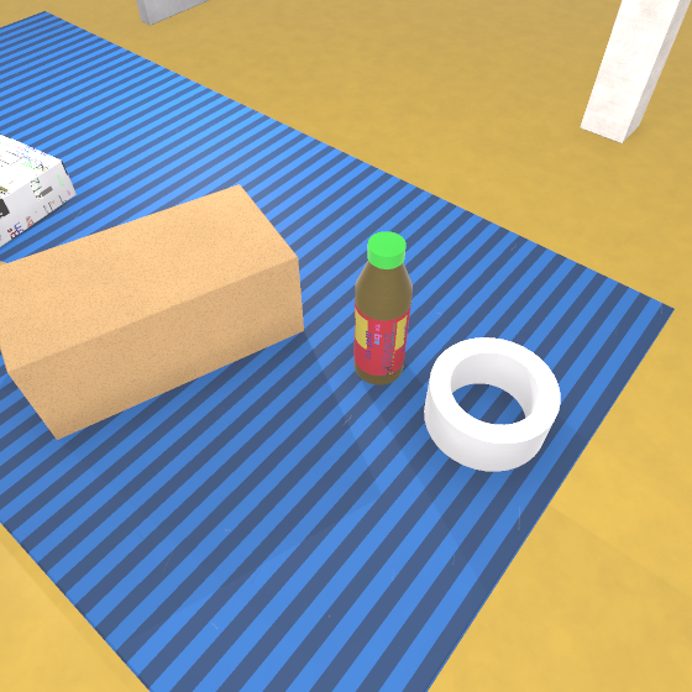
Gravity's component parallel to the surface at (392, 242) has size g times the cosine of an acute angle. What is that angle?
about 90°
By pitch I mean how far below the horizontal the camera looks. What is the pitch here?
about 51°
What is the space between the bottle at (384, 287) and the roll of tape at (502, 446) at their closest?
about 33 mm
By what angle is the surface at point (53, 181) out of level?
about 90°
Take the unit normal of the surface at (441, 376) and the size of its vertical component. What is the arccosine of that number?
about 0°
